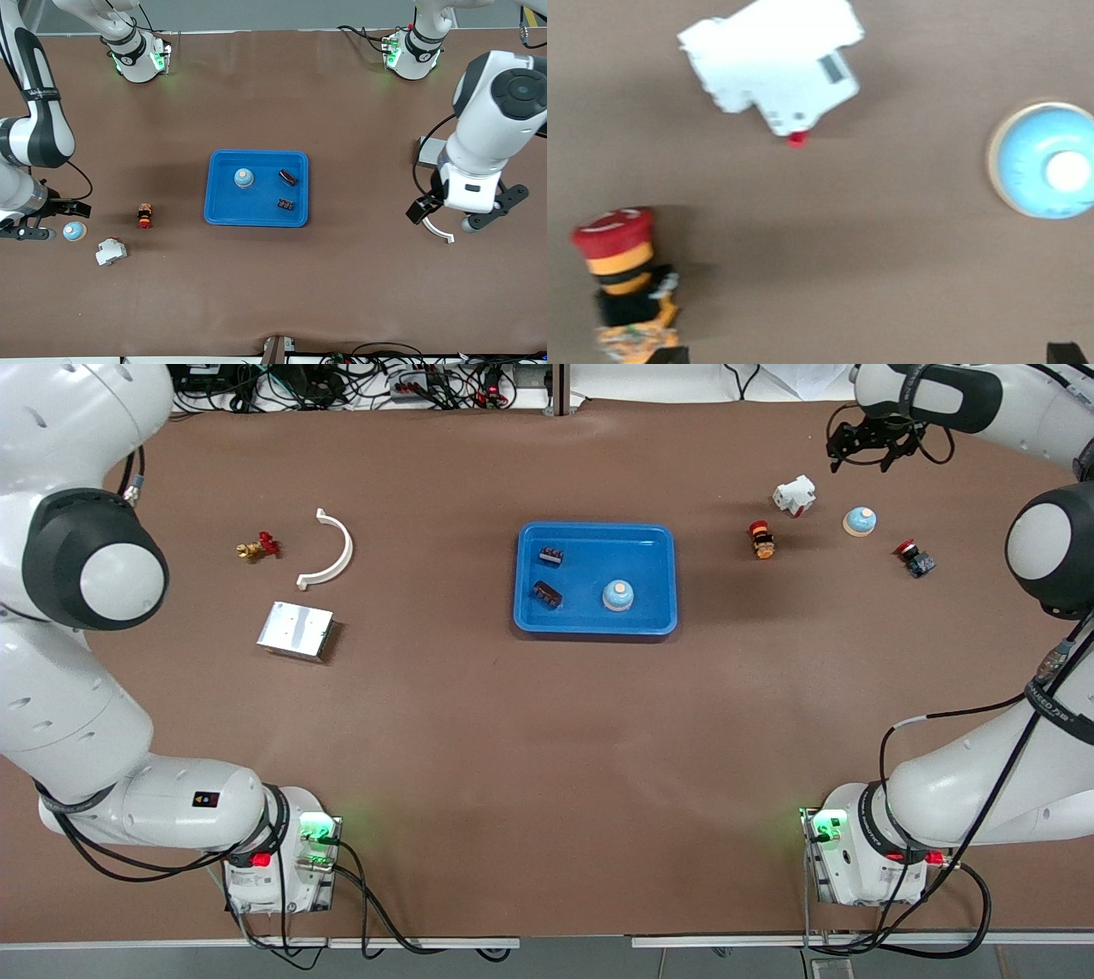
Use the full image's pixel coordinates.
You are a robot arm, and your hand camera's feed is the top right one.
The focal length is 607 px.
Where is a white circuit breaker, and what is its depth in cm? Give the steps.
Position in the image: (775, 52)
Edges: (712, 101), (853, 14)
Size in pixels = √((853 - 712)² + (101 - 14)²) = 166 px
Physical size ≈ 7.9 cm
Depth = focal length × physical size / size in pixels = 607 × 7.9 / 166 = 28.9 cm
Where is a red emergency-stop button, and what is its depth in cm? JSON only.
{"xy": [624, 282], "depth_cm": 30.5}
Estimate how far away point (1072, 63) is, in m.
0.33
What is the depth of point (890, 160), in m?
0.33
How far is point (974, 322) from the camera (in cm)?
34.7
